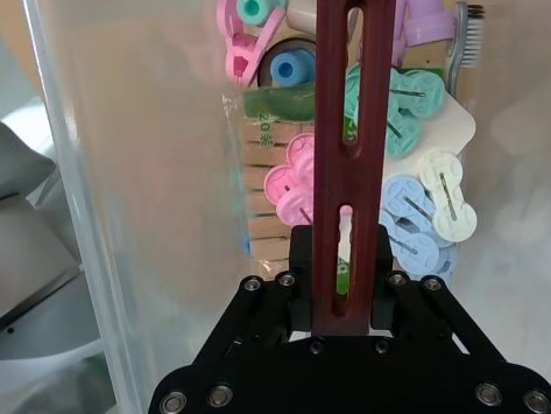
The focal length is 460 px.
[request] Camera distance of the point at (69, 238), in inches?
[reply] 27.2 inches.
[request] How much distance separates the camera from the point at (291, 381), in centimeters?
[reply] 11.6 centimeters.
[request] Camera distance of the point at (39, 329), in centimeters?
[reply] 49.5 centimeters.
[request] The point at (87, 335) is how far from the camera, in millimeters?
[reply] 522 millimeters.
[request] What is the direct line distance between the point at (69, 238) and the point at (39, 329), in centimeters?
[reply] 22.0 centimeters.
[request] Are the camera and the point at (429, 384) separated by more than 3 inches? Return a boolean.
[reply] True
